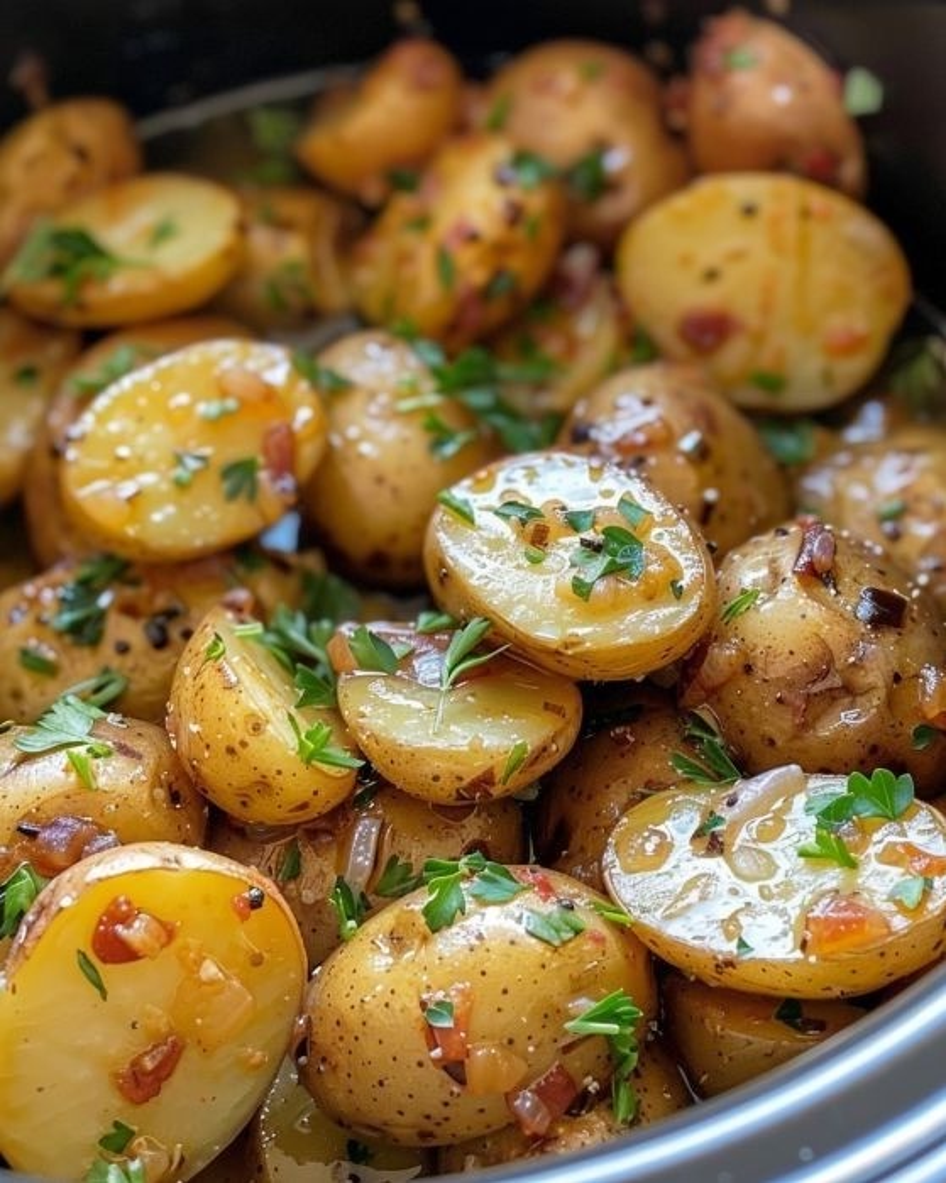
[request] Exceeds 1.5 centimetres in width: the halved potato seen at x=571, y=564?
1) Yes 2) No
[reply] 1)
[request] Longest side of the halved potato seen at x=571, y=564 — how long?
1) 4.2 centimetres 2) 2.8 centimetres
[reply] 1)
[request] Teleop here, how wide is the roasted potato seen at x=473, y=1007 so I can set the jaws?
1) 6.3 centimetres 2) 3.5 centimetres
[reply] 2)
[request] Planning a pinch grasp on the bacon bit seen at x=66, y=843: how wide is it, in centimetres?
[reply] 0.7 centimetres
